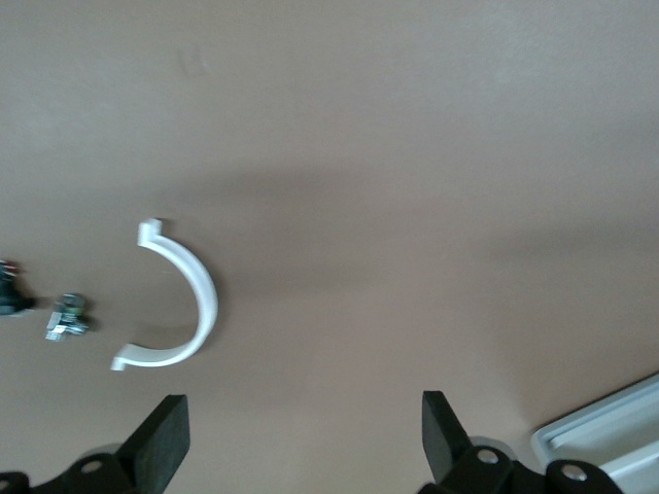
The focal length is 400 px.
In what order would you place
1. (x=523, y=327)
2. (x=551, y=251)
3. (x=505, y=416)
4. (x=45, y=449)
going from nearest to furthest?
(x=551, y=251), (x=523, y=327), (x=505, y=416), (x=45, y=449)

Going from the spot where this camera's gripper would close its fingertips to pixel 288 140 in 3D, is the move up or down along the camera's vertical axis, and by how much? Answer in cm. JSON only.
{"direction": "up", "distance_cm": 17.2}

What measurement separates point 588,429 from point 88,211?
0.615 m

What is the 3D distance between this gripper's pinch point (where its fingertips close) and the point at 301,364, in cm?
32.4

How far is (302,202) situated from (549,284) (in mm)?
277

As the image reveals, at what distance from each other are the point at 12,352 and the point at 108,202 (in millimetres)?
257

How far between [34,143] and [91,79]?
9.7cm

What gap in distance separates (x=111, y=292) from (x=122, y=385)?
13.2cm

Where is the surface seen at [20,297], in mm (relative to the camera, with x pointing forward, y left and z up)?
(468, 370, -55)

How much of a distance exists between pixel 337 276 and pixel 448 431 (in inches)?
12.68

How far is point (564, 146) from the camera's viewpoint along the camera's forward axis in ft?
1.240

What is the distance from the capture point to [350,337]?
462 mm

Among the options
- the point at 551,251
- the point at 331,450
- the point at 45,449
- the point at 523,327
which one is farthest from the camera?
the point at 45,449

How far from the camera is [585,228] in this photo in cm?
40.2

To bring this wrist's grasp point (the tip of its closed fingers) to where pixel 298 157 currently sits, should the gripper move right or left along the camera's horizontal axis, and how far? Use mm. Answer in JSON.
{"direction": "left", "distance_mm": 24}

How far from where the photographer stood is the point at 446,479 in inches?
3.77

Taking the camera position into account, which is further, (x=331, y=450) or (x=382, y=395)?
(x=331, y=450)

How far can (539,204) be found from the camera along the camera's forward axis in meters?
0.397

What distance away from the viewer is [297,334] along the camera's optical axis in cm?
46.6

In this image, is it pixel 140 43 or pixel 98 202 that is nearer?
pixel 140 43

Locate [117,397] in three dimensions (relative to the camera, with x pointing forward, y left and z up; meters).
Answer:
(0.516, 0.280, -0.191)

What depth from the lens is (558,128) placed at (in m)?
0.373

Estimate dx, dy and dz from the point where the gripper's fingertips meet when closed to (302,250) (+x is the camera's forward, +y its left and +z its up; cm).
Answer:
(26.7, 2.3, 6.3)

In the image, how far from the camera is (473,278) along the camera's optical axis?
16.83 inches

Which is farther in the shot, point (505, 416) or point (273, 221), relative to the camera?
point (505, 416)

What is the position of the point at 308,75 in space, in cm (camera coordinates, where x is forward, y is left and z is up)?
(37.4, 2.3, 16.5)

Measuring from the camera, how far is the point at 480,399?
47.6cm
